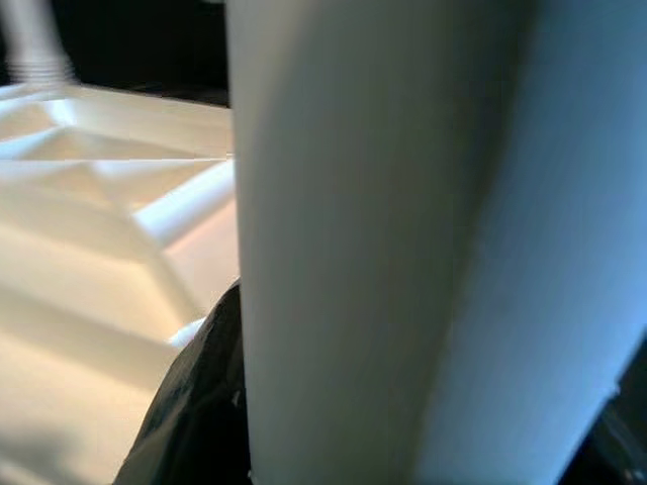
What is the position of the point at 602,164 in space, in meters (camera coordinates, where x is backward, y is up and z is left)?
(-0.039, 0.007, -0.027)

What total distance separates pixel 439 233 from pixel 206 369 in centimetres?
4.1

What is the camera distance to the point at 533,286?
44mm

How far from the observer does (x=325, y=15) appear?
39 mm

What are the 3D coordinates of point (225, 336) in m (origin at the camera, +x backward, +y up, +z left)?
(-0.067, -0.016, 0.016)

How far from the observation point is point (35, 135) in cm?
29.5

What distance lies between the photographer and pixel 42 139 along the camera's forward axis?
0.287 m

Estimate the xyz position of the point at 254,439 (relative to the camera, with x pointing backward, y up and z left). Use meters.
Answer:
(-0.062, -0.031, 0.011)

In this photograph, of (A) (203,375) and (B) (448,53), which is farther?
(A) (203,375)

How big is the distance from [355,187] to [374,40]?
0.015 m

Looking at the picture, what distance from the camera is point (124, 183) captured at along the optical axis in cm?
22.0

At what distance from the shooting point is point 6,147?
0.850 ft

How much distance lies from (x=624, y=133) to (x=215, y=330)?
6.1 centimetres

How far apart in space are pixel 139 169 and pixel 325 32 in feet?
0.725

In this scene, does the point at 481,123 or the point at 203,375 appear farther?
the point at 203,375

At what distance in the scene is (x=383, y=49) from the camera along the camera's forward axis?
0.124 ft

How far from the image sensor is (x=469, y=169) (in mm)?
40

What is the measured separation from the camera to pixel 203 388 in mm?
60

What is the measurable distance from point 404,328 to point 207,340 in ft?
0.111

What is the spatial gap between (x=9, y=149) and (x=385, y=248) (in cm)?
30.2
